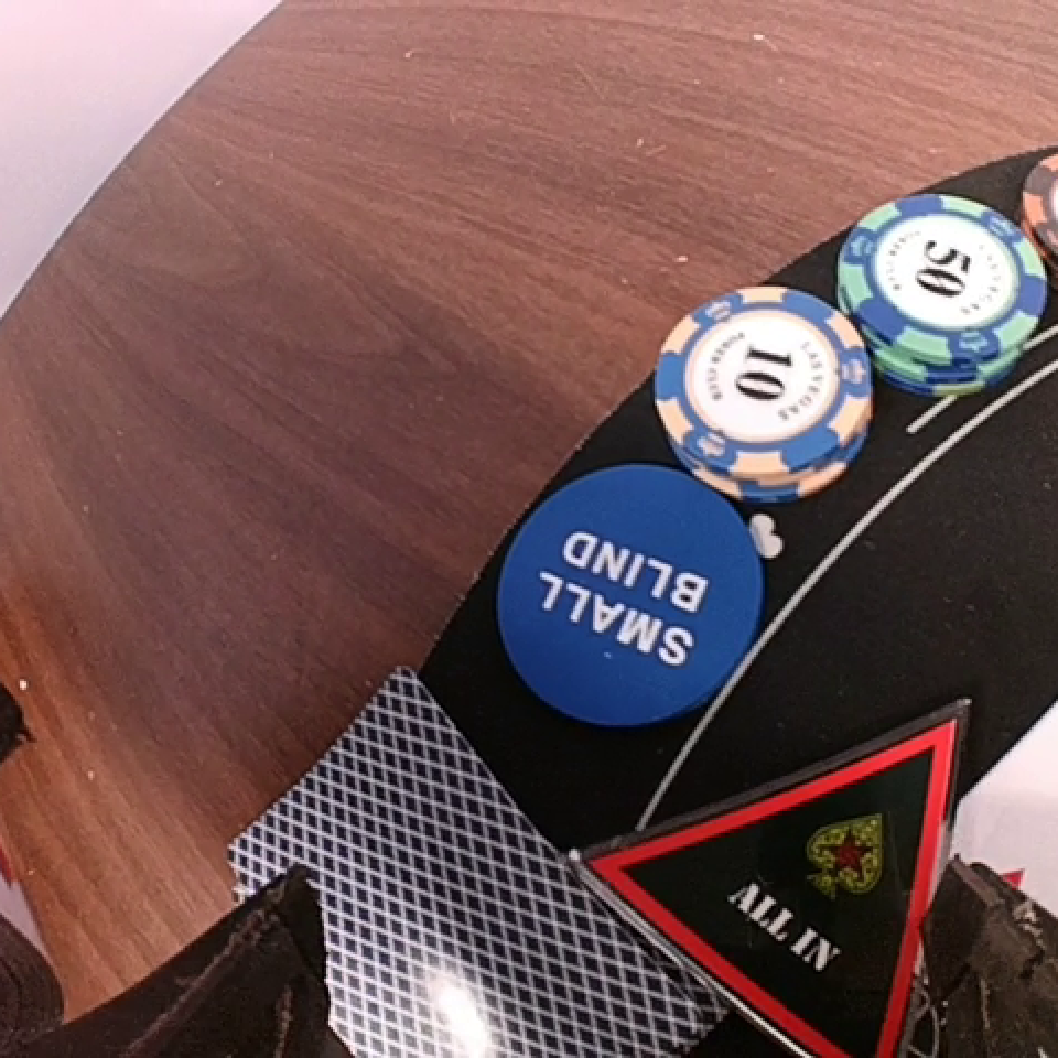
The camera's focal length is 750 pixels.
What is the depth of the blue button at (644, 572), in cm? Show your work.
Actual size ≈ 4.7 cm
Edge pixels: (555, 706), (702, 486)
Size in pixels = √((702 − 555)² + (706 − 486)²) = 265 px
Depth = focal length × actual size ÷ size in pixels = 750 × 4.7 ÷ 265 = 13.3 cm
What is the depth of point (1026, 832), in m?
0.102
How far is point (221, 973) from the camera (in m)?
0.065
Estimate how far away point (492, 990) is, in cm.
11.3
